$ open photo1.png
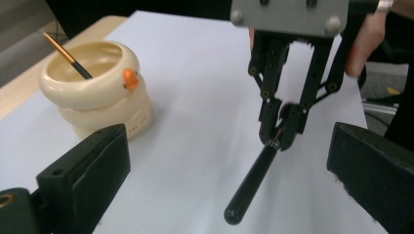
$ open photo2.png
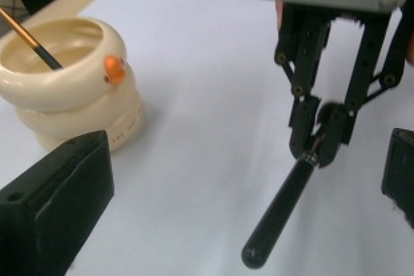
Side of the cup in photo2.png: left.
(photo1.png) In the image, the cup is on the left.
